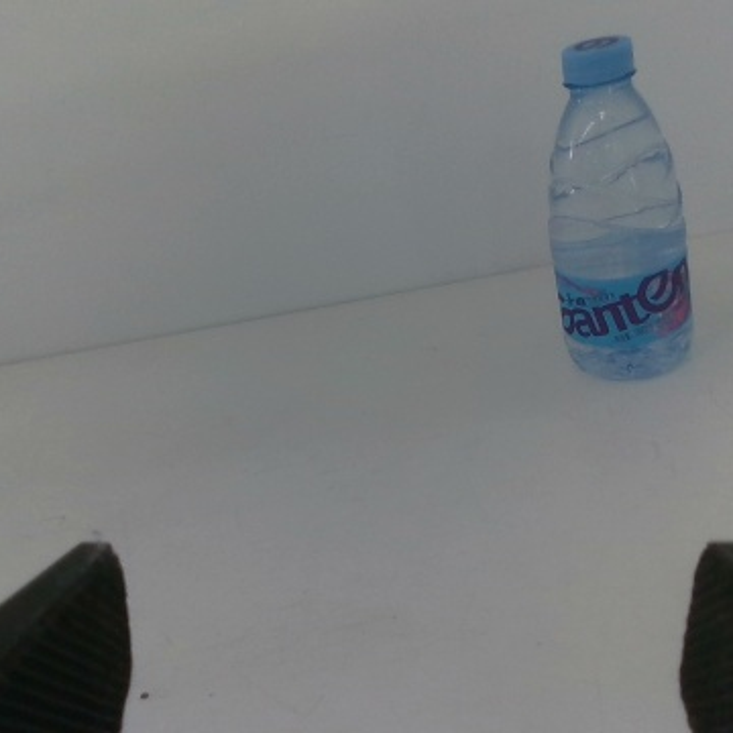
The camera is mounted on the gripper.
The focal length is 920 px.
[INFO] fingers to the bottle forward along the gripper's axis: 0.333 metres
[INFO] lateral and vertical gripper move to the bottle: right 0.112 metres, up 0.003 metres
